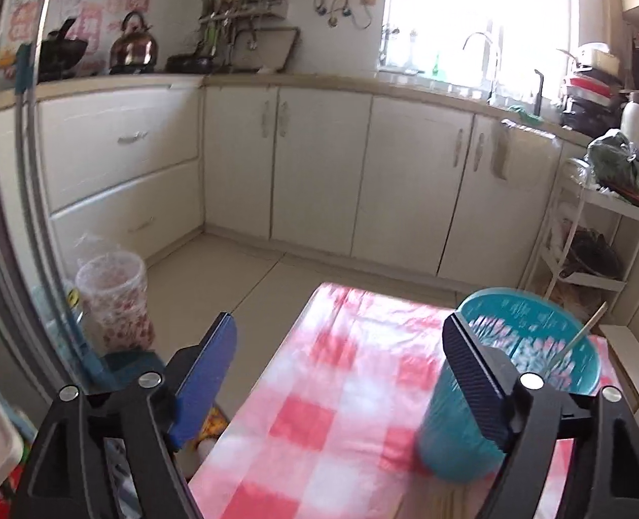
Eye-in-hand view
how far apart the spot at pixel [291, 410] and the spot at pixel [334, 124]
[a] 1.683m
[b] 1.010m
b
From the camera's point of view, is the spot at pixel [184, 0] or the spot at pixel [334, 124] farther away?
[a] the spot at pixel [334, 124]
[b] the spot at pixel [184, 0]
b
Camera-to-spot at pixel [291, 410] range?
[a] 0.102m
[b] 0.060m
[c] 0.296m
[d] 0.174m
c
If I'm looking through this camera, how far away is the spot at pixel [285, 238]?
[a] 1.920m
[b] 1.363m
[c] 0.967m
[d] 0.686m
b
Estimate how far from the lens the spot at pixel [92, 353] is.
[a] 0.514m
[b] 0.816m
a
